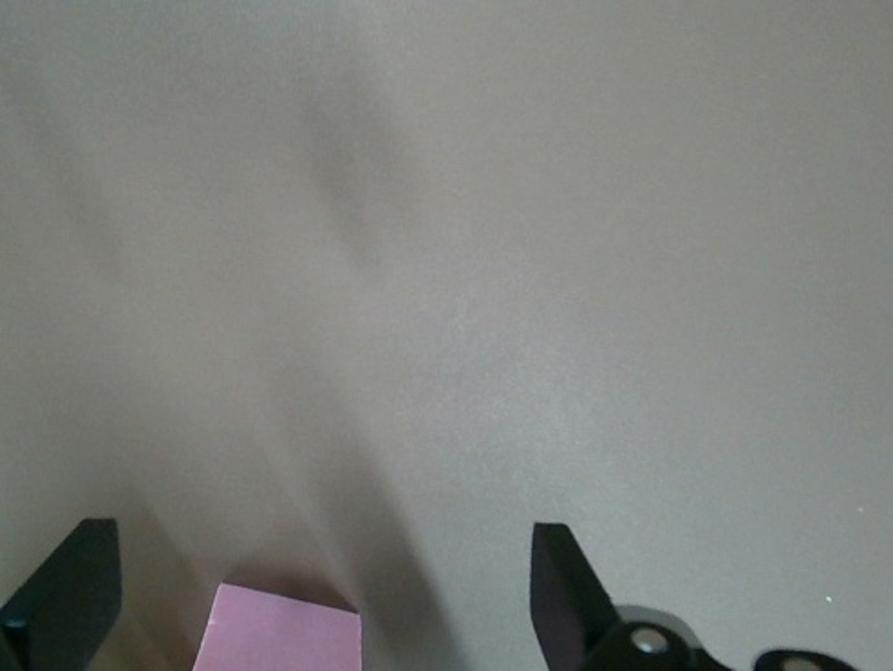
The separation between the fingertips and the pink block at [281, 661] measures 12.2 cm.
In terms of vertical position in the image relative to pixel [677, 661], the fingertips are further up.
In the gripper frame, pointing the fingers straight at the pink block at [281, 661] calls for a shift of 2.3 cm left and 8.1 cm down.
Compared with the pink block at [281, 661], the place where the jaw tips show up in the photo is higher.
